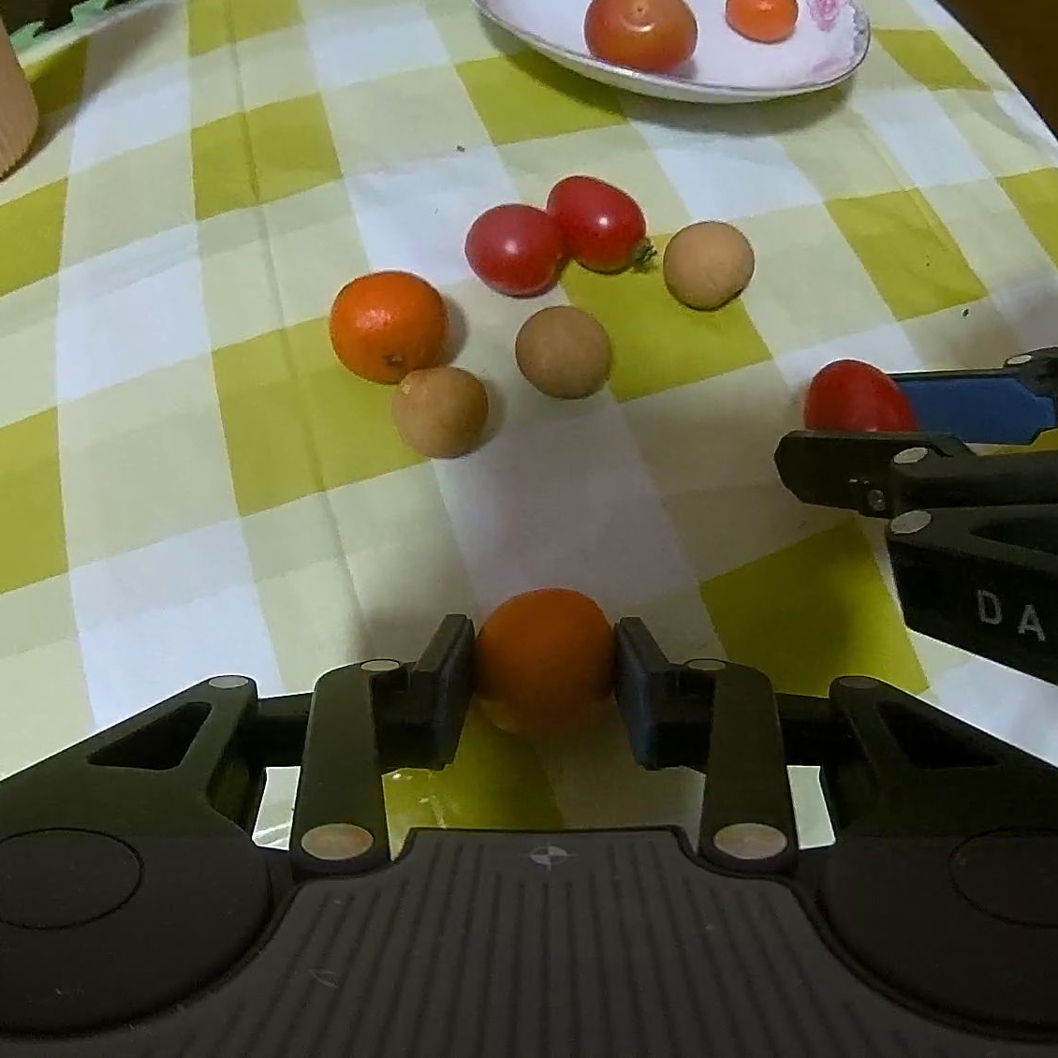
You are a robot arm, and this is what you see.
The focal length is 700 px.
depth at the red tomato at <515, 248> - 20 cm.
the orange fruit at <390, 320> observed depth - 18 cm.
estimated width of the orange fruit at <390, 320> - 3 cm.
